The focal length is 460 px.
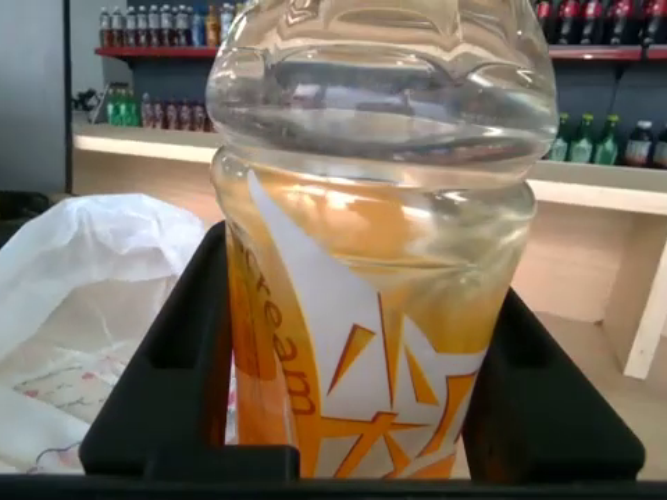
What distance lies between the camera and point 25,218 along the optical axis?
0.778m

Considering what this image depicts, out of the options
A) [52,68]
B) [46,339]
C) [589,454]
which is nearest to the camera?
[589,454]

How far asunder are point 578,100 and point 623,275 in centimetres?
145.9

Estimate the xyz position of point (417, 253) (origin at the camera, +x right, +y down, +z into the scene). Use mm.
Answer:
(14, 1, 76)

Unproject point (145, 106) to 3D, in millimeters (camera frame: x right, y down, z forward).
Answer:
(-828, -634, 1960)

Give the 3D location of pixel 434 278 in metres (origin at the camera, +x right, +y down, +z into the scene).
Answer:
(0.017, 0.005, 0.077)

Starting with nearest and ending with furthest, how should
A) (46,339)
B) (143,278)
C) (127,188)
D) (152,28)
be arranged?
1. (46,339)
2. (143,278)
3. (127,188)
4. (152,28)

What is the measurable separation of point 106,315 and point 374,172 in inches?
19.31

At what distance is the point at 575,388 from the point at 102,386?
409mm

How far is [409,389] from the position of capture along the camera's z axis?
0.081 meters

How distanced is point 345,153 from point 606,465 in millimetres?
59

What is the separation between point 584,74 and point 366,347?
1.936 m

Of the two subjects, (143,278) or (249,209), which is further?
(143,278)

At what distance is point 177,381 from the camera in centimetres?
7.3

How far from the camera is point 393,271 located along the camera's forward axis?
7.4cm

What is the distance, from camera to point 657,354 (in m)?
0.489

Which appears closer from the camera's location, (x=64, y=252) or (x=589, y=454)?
(x=589, y=454)

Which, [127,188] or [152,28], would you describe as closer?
[127,188]

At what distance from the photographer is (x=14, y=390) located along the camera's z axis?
372 millimetres

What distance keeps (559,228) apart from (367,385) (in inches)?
20.22

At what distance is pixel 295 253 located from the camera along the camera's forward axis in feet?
0.245

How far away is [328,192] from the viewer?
7.3 cm

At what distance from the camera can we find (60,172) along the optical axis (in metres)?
0.603
